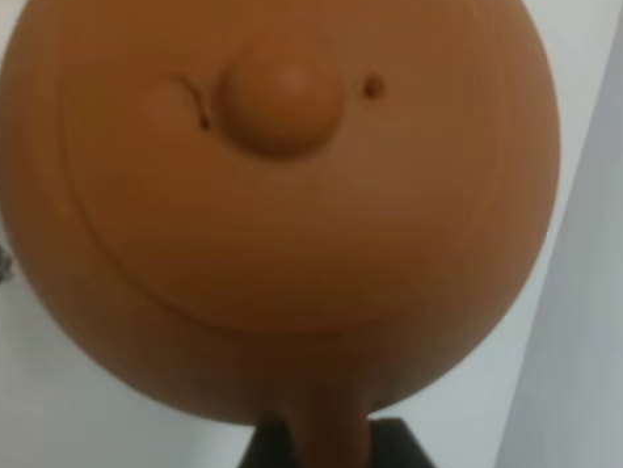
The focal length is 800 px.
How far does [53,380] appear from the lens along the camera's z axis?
17.5 cm

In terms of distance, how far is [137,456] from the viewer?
0.642 ft

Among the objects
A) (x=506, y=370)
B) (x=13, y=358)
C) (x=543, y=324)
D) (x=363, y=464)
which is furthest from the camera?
(x=543, y=324)

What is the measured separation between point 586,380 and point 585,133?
118mm

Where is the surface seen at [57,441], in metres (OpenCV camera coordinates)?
(-0.057, 0.046, 0.177)

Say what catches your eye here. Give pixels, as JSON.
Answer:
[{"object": "teapot", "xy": [281, 161]}]

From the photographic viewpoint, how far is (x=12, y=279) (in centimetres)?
16.4

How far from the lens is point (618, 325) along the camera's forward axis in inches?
15.12

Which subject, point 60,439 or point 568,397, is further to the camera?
point 568,397

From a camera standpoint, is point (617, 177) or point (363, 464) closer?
point (363, 464)

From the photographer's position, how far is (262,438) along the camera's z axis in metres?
0.108

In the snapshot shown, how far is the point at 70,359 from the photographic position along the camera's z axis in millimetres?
177

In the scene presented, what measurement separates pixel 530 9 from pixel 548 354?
169 mm

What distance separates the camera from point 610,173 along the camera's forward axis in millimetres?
407

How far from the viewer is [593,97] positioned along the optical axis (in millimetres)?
387

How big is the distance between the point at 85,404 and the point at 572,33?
0.275 m

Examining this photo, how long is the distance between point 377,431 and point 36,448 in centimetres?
9.8

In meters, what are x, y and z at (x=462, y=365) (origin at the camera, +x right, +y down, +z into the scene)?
(0.061, 0.053, 0.321)
